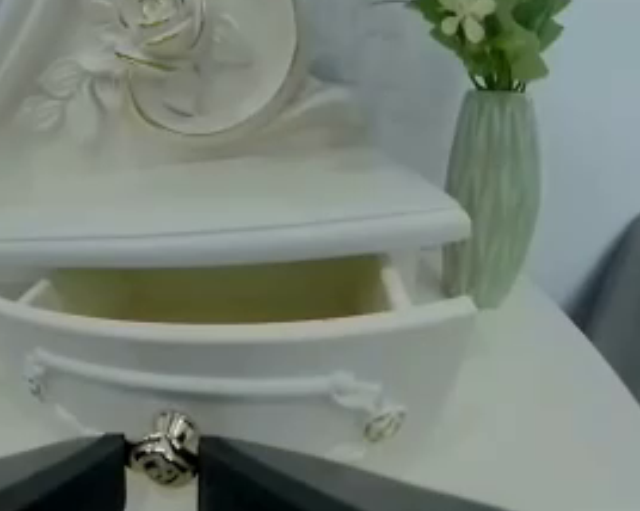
[INFO] depth at the small metal knob located at (161, 452) (inches): 3.6
[INFO] estimated depth of the spot at pixel (292, 256) (inches): 4.6
[INFO] the spot at pixel (481, 122) z distance from camera (inches): 7.8
